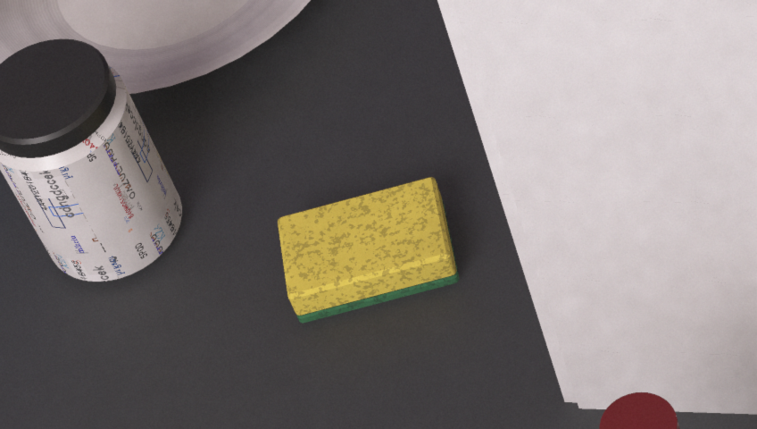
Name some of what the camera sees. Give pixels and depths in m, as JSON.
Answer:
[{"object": "sponge", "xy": [367, 250], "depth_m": 1.174}]

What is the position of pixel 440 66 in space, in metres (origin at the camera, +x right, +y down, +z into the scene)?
(0.035, -0.084, 1.278)

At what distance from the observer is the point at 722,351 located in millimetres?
1047

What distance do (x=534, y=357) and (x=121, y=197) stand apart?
0.776 ft

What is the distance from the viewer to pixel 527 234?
100.3 centimetres

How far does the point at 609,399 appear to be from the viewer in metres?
1.099

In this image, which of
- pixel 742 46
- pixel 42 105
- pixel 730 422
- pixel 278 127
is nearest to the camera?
pixel 742 46

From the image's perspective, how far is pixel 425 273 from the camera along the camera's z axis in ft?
3.832

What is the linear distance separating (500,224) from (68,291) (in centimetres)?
24.4

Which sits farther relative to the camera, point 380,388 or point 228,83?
point 228,83

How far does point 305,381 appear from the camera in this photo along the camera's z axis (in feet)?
3.813

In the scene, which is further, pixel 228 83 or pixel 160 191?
pixel 228 83

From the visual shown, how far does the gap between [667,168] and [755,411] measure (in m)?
0.188

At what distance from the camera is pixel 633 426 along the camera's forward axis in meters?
0.857

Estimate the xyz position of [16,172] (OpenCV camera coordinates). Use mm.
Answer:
(-189, -22, 1167)

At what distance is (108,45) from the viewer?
53.15 inches

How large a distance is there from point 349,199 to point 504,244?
3.42 inches

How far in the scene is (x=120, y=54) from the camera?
134.0cm
